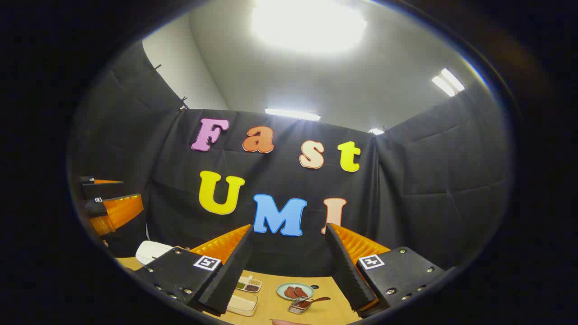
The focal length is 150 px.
Query: Find the distance between the spot at [249, 199] and the camera.
Result: approx. 0.88 metres
Query: Camera-to-spot at [361, 101] range?
Result: approx. 2.42 metres
Query: I'd like the distance from the camera to the spot at [353, 120].
Result: approx. 3.08 metres
Query: Is the spot at [204, 84] or the spot at [229, 171] the nearer one?
Result: the spot at [229, 171]
Query: Which is the more distant of the spot at [399, 143] and the spot at [308, 78]?
Result: the spot at [308, 78]
Query: Any idea how far the spot at [204, 84] is from the spot at [308, 78]?
Result: approx. 2.04 metres
